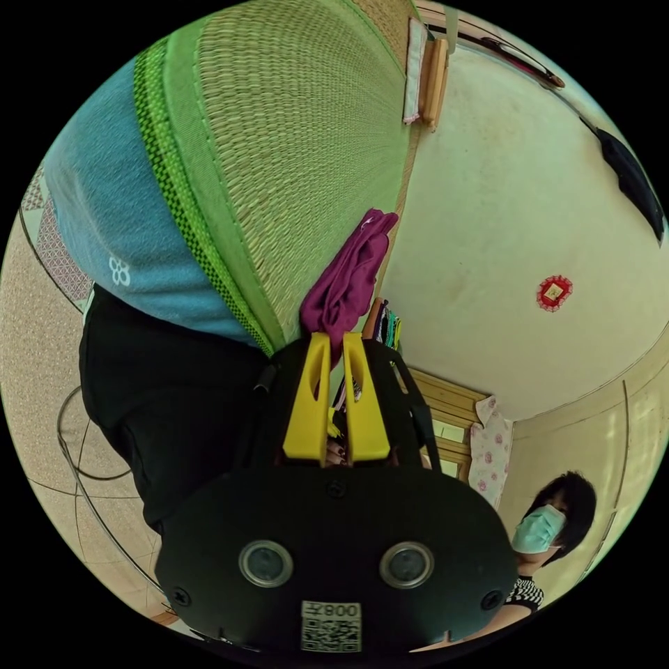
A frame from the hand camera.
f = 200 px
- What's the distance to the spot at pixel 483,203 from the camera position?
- 85.7 centimeters
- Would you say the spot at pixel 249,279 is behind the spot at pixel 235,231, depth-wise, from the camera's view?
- yes
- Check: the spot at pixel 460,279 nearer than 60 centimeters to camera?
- no
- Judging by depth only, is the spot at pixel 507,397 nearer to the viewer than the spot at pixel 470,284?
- no
